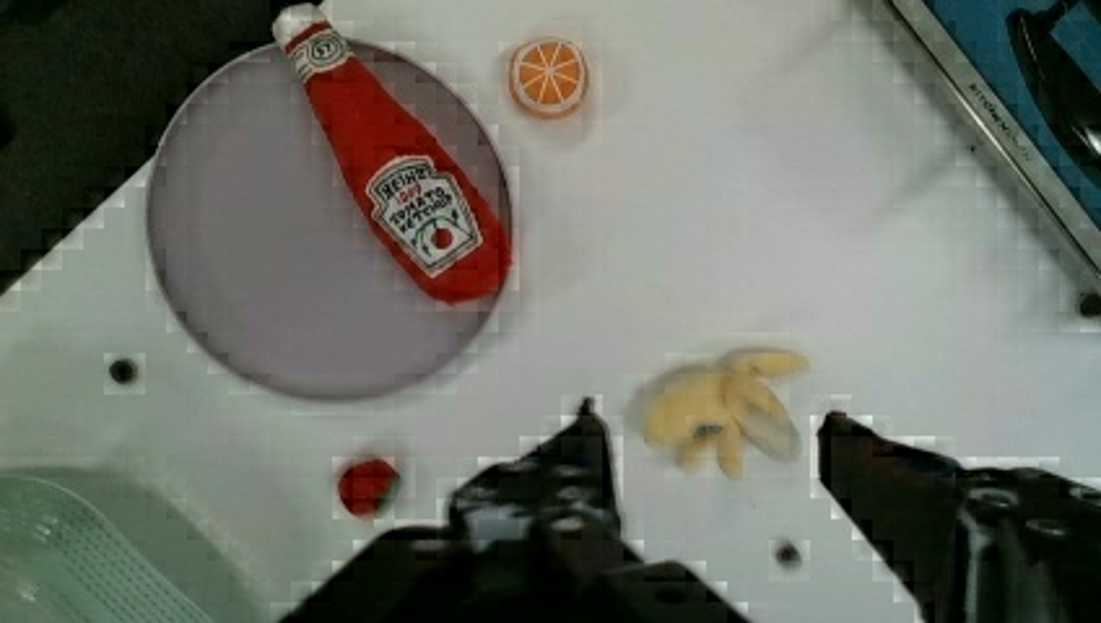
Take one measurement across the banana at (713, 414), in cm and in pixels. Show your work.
Real span ≈ 11.1 cm
Edge pixels: (629, 414), (788, 414)
Apparent span = 788 - 629 = 159 px
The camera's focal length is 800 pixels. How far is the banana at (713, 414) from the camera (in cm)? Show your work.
Distance = focal length * real span / apparent span = 800 * 11.1 / 159 = 55.8 cm
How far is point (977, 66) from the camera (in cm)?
55.0
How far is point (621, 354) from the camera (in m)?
0.574
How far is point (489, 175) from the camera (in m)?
0.572
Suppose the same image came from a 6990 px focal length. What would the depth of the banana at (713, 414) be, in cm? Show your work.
Distance = focal length * real span / apparent span = 6990 * 11.1 / 159 = 488.0 cm
